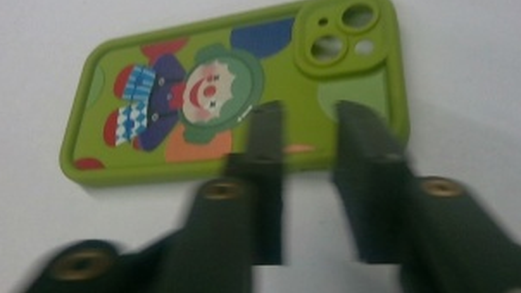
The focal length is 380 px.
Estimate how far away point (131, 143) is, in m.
0.163
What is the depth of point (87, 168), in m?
0.165
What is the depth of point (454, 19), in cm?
14.8
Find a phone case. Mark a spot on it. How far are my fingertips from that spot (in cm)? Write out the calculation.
Where the fingertips would meet: pixel (312, 163), depth ~ 11.2 cm
Phone case: pixel (175, 81), depth ~ 17.0 cm
Ahead = object depth - fingertip depth = 17.0 - 11.2 = 5.8 cm
Right of the fingertips ~ -5.7 cm
Down from the fingertips ~ -3.3 cm
Distance = sqrt(ahead**2 + right**2 + down**2) = sqrt(5.8**2 + (-5.7)**2 + (-3.3)**2) = 8.8 cm
